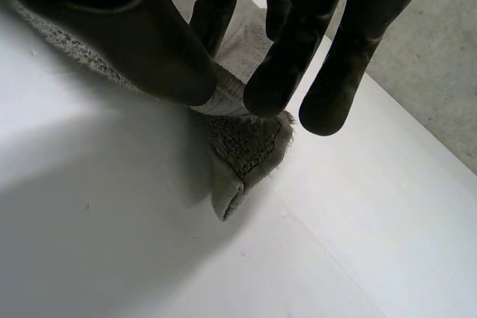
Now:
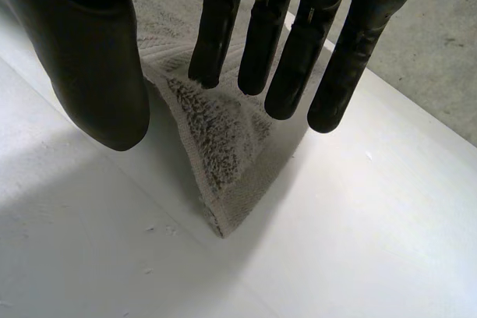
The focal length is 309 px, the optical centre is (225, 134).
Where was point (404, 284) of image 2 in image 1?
[427, 282]
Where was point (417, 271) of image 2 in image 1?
[437, 276]
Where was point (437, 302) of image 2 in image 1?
[450, 299]
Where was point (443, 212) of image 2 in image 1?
[458, 239]
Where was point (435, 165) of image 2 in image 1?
[454, 201]
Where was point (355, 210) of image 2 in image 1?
[394, 225]
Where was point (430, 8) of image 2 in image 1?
[466, 60]
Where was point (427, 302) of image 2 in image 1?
[443, 297]
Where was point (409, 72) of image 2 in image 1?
[439, 113]
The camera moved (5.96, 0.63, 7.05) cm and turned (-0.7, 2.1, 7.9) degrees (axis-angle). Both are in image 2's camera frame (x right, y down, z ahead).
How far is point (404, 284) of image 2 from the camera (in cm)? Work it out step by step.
Match in image 1: (427, 282)
Lens distortion: small
Without the rotation = (427, 282) rotated by (0.7, -2.1, -7.9) degrees = (428, 246)
Parallax in y = 246 − 284 = -38 px
Pixels from centre = 246 − 134 = 112 px
Depth = (focal length × move down − pixels from centre × move ahead) / parallax = (309 × 0.63 − 112 × 7.05) / (-38) = (194.67 − 789.6) / (-38) = -594.93 / (-38) = 15.7 cm
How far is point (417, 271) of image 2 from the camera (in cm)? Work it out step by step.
Match in image 1: (437, 276)
Lens distortion: small
Without the rotation = (437, 276) rotated by (0.7, -2.1, -7.9) degrees = (436, 239)
Parallax in y = 239 − 271 = -32 px
Pixels from centre = 239 − 134 = 105 px
Depth = (focal length × move down − pixels from centre × move ahead) / parallax = (309 × 0.63 − 105 × 7.05) / (-32) = (194.67 − 740.25) / (-32) = -545.58 / (-32) = 17.0 cm
